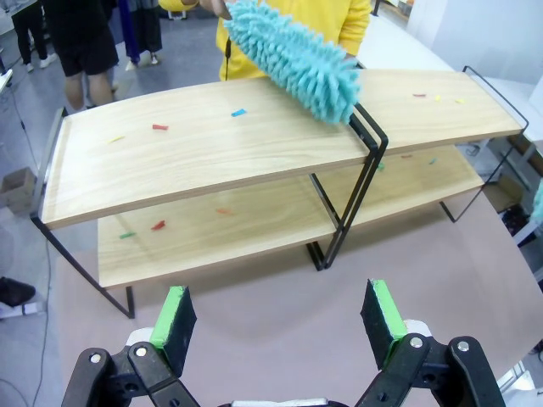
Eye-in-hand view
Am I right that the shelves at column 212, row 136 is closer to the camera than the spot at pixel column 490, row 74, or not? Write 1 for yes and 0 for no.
1
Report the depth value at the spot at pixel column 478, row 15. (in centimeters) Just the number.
130.6
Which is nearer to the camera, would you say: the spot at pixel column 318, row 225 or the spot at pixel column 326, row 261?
spot at pixel column 318, row 225
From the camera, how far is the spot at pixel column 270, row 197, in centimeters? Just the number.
54.0
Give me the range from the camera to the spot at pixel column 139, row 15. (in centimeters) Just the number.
204.5
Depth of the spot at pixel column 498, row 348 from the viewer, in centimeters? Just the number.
53.2
